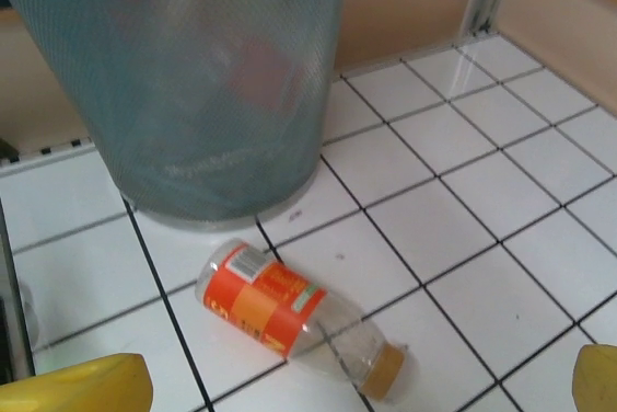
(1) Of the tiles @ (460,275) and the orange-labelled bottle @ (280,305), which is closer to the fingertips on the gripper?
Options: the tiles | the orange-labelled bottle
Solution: the orange-labelled bottle
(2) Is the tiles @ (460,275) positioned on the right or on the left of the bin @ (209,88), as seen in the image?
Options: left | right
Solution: right
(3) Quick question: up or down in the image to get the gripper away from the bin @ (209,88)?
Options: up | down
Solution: down
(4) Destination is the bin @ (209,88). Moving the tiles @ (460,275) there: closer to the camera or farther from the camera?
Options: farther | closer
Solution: closer
